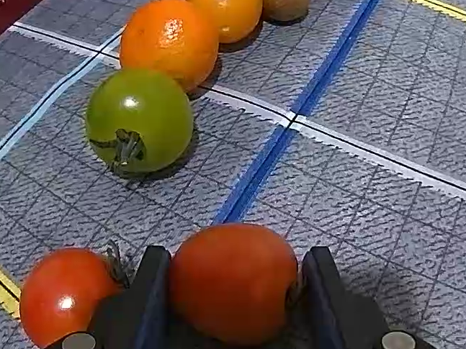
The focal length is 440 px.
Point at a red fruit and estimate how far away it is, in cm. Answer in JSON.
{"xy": [232, 275], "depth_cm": 9.9}
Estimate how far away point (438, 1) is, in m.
0.211
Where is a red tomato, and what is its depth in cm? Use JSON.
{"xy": [64, 288], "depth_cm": 10.2}
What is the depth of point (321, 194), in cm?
14.4
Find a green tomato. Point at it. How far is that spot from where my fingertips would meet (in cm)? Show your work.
Where the fingertips would meet: at (237, 268), depth ≈ 12.9 cm
Green tomato: at (140, 120), depth ≈ 13.5 cm
Forward = object depth - fingertip depth = 13.5 - 12.9 = 0.6 cm
Right of the fingertips ≈ -3.0 cm
Down from the fingertips ≈ -4.4 cm
Total distance = √(forward² + right² + down²) = √(0.6² + (-3.0)² + (-4.4)²) = 5.4 cm
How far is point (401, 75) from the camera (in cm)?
17.7
